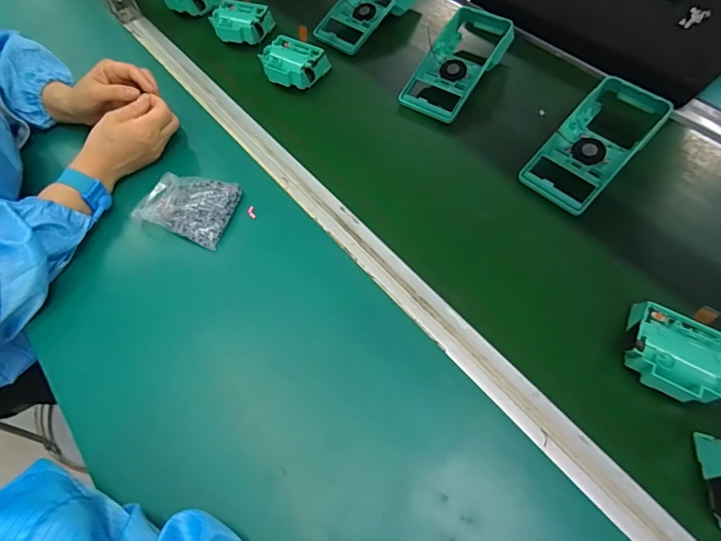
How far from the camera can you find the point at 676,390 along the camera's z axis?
0.39m

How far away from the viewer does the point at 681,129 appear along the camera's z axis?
1.897 ft

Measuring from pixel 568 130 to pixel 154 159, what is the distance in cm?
49.2

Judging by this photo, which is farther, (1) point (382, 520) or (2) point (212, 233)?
(2) point (212, 233)

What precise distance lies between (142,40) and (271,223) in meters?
0.42

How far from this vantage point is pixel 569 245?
1.673ft

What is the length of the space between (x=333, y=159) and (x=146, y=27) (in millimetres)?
401

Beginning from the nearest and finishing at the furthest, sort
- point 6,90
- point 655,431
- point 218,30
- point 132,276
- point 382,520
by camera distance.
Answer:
point 382,520 < point 655,431 < point 132,276 < point 6,90 < point 218,30

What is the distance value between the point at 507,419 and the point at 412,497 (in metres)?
0.10

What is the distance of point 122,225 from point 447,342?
1.218 feet

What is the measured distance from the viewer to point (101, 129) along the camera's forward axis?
47.9 centimetres

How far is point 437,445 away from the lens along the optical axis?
38.7 centimetres

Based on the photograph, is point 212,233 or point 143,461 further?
point 212,233

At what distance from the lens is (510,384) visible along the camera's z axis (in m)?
0.41

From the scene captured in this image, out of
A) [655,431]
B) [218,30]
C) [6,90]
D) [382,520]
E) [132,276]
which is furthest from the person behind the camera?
[218,30]

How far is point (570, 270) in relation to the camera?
1.629 feet

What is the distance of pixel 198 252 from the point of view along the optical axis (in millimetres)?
483

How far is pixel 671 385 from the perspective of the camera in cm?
38.8

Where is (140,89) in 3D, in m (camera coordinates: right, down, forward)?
(-0.261, -0.216, 0.511)

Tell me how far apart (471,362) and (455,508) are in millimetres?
118

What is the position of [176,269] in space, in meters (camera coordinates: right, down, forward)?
(-0.195, -0.003, 0.472)

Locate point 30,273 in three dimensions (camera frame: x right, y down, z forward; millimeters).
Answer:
(-312, 1, 414)
